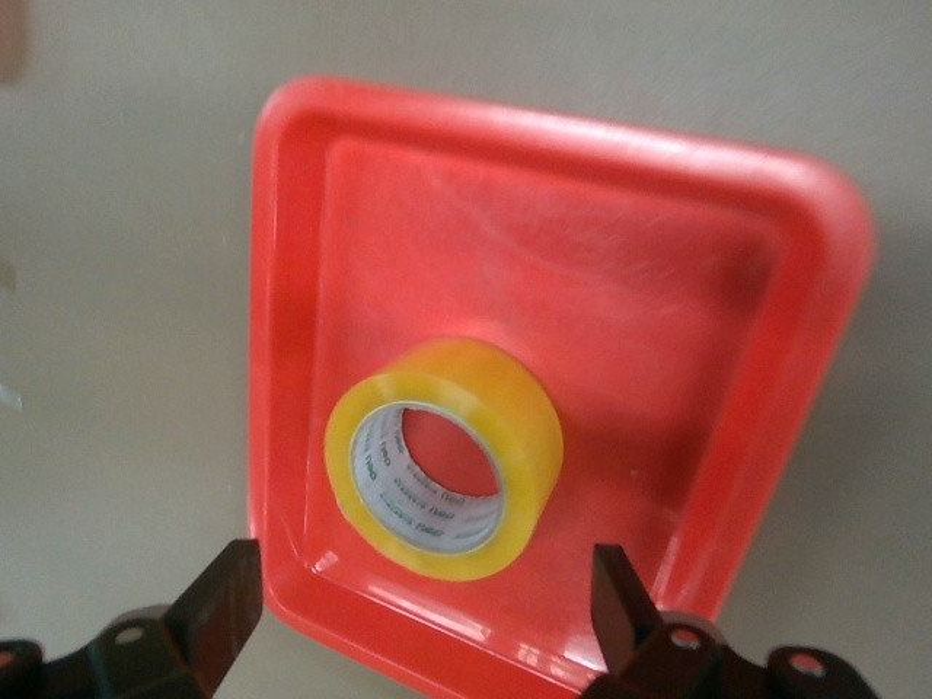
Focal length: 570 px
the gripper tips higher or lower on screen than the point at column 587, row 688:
higher
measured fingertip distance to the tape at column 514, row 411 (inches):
4
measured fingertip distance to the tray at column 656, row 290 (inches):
6
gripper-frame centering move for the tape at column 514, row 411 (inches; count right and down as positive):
[1, -1]
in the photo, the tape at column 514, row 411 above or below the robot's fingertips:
above
